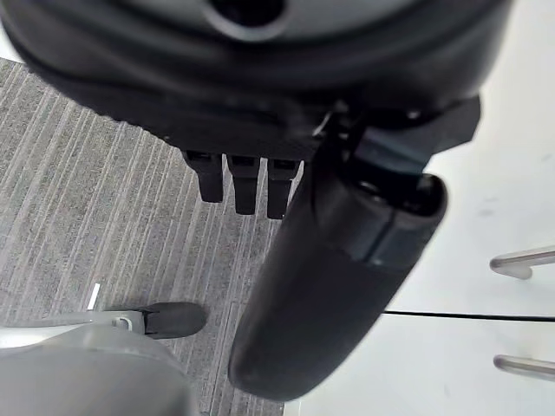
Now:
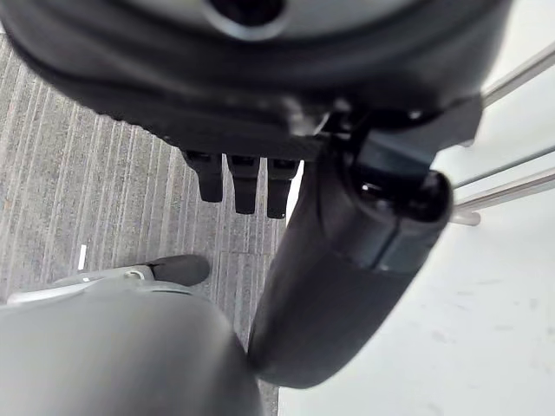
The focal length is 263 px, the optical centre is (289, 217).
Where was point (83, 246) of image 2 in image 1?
[97, 285]
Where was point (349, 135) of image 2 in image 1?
on the gripper
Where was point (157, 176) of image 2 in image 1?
[180, 219]
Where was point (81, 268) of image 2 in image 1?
[90, 307]
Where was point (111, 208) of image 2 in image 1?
[131, 248]
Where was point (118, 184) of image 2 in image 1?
[141, 225]
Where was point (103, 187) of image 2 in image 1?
[127, 227]
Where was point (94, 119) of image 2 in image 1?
[128, 159]
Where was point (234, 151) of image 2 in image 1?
on the gripper
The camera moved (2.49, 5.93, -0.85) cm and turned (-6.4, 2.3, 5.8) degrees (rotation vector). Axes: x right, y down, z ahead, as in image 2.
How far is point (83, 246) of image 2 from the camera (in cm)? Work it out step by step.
Same point in image 1: (97, 285)
Lens distortion: small
Corrected for the turn = (97, 285) rotated by (6.4, -2.3, -5.8) degrees = (92, 275)
Parallax in y = 275 − 246 = 29 px
Pixels from centre = 275 − 217 = 58 px
Depth = (focal length × move down − pixels from centre × move ahead) / parallax = (263 × 5.93 − 58 × (-0.85)) / 29 = (1559.59 − (-49.3)) / 29 = 1608.89 / 29 = 55.5 cm
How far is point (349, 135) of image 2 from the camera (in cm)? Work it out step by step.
Same point in image 1: it moves with the camera, so can't triangulate
Depth by eye ≈ 5.3 cm
